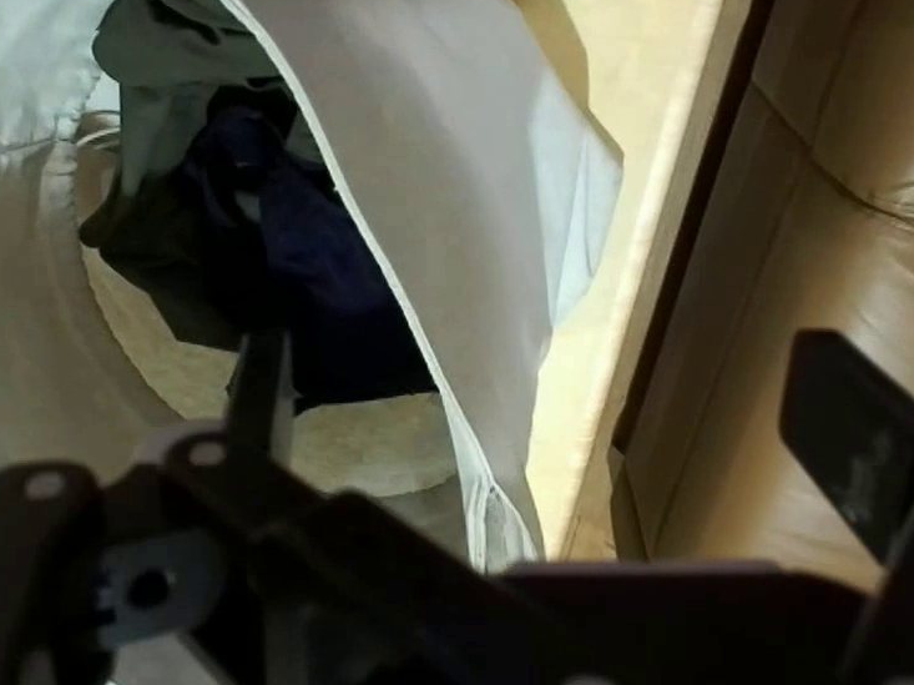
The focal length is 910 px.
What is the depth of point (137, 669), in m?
0.498
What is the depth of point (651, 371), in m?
1.310
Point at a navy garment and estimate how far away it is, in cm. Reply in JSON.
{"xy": [292, 267], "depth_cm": 66.0}
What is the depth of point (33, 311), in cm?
59.1
